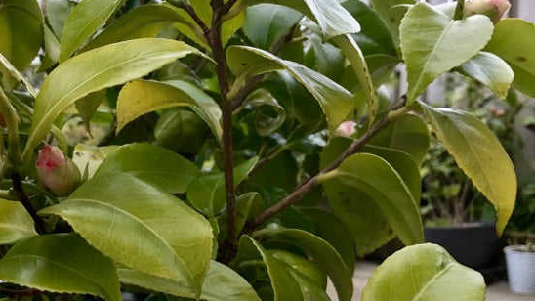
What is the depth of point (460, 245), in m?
3.680
